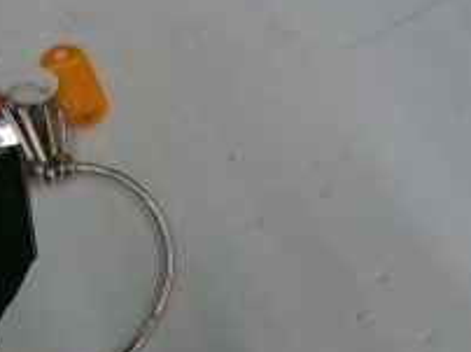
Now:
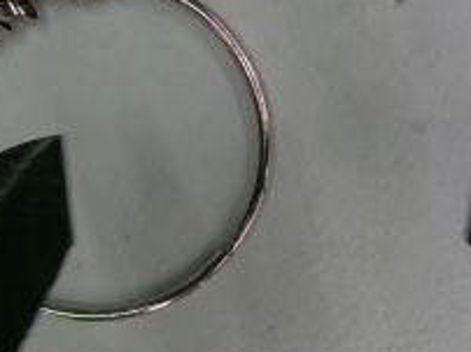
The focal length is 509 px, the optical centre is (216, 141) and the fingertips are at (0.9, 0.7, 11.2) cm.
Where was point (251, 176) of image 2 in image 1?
[163, 266]
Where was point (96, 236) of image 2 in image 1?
[65, 327]
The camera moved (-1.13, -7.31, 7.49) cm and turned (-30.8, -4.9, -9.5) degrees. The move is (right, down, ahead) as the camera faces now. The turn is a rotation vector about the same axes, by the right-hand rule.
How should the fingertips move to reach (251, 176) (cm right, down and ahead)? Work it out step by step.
Same point in image 1: (163, 266)
Lens distortion: small
Without the rotation = (163, 266) rotated by (30.8, 4.9, 9.5) degrees = (210, -21)
Parallax in y = -21 - 176 = -197 px
Pixels from centre = -21 - 141 = -162 px
Depth = (focal length × move down - pixels from centre × move ahead) / parallax = (509 × (-7.31) - (-162) × 7.49) / (-197) = (-3720.79 - (-1213.38)) / (-197) = -2507.41 / (-197) = 12.7 cm
Right of the camera = (x - centre x) × depth / focal length = (251 - 216) × 12.7 / 509 = 0.9 cm
Down from the camera = (y - centre y) × depth / focal length = (176 - 141) × 12.7 / 509 = 0.9 cm
From the fingertips = (right, down, depth) - fingertips = (0.9, 0.9, 12.7) - (0.9, 0.7, 11.2) = (0.0, 0.2, 1.5) cm
Between the fingers? maybe
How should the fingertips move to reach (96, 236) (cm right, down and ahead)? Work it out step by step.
Same point in image 1: (65, 327)
Lens distortion: small
Without the rotation = (65, 327) rotated by (30.8, 4.9, 9.5) degrees = (112, 22)
Parallax in y = 22 - 236 = -214 px
Pixels from centre = 22 - 141 = -119 px
Depth = (focal length × move down - pixels from centre × move ahead) / parallax = (509 × (-7.31) - (-119) × 7.49) / (-214) = (-3720.79 - (-891.31)) / (-214) = -2829.48 / (-214) = 13.2 cm
Right of the camera = (x - centre x) × depth / focal length = (96 - 216) × 13.2 / 509 = -3.1 cm
Down from the camera = (y - centre y) × depth / focal length = (236 - 141) × 13.2 / 509 = 2.5 cm
From the fingertips = (right, down, depth) - fingertips = (-3.1, 2.5, 13.2) - (0.9, 0.7, 11.2) = (-4.0, 1.8, 2.0) cm
Between the fingers? no
